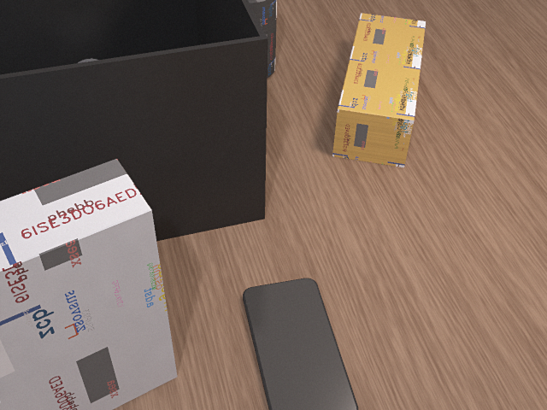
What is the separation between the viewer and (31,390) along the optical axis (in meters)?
0.51

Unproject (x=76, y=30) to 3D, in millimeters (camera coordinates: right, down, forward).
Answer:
(-238, -211, 850)

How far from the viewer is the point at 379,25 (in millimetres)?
874

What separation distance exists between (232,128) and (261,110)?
32 mm

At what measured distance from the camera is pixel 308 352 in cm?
62.0

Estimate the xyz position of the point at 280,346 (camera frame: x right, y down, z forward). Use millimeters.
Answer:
(6, 125, 623)

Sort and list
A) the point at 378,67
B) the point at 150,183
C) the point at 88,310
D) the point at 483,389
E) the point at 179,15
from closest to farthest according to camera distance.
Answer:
the point at 88,310, the point at 483,389, the point at 150,183, the point at 378,67, the point at 179,15

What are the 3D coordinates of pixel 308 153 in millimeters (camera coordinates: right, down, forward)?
(41, -60, 812)

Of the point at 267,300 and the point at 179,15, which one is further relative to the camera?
the point at 179,15

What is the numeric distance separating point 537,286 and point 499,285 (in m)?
0.04

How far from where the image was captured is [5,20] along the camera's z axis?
32.10 inches

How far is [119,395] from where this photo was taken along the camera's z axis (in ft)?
1.90

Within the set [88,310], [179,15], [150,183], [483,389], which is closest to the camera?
[88,310]

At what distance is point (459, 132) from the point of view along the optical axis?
843mm

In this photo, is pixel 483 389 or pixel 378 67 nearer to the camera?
pixel 483 389

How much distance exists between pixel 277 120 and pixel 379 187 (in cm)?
16.0

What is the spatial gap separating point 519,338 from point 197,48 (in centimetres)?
38.6

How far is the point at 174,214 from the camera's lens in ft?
2.28

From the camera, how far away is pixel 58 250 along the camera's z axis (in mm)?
435

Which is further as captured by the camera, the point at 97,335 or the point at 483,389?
the point at 483,389

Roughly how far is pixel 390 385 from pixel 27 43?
22.74 inches

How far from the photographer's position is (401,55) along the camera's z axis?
83.0 cm

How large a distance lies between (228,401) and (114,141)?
0.24 m
